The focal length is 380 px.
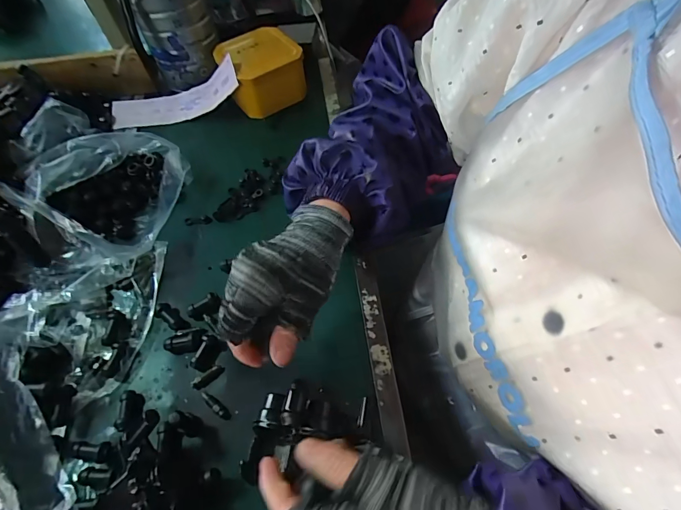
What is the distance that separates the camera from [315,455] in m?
0.217

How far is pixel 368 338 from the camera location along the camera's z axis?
14.23 inches

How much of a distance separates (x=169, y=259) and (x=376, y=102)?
0.889 ft

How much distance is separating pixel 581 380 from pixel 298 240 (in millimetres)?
186

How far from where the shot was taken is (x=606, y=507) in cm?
19.4

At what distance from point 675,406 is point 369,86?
0.946 feet

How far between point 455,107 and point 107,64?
52.2 centimetres

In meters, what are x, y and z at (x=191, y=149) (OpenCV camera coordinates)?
(-0.190, -0.135, 0.487)

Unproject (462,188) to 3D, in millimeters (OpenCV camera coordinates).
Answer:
(89, -48, 278)

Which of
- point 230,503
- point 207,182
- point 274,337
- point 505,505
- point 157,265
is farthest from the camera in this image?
point 207,182

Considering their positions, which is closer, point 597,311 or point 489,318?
point 597,311

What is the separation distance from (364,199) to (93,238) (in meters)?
0.269

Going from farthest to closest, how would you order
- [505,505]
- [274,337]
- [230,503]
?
[230,503], [274,337], [505,505]

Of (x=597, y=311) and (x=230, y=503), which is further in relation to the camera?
(x=230, y=503)

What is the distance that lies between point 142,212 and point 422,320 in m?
0.347

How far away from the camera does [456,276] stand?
0.935ft

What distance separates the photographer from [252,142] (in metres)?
0.502

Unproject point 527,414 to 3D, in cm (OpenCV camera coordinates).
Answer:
(11.2, 9.6, 22.8)

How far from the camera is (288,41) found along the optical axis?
0.515 m

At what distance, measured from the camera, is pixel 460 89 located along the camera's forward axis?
0.256 metres

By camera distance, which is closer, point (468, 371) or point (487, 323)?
point (487, 323)

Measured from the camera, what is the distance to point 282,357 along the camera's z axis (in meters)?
0.250

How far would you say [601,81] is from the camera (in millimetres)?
185
